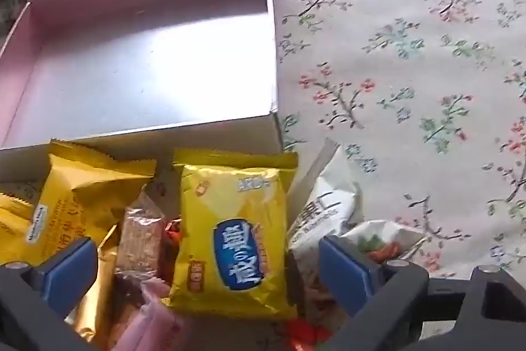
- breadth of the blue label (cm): 2.0
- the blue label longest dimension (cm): 3.3
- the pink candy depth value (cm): 19.1
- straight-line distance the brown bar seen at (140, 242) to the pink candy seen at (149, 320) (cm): 4.2
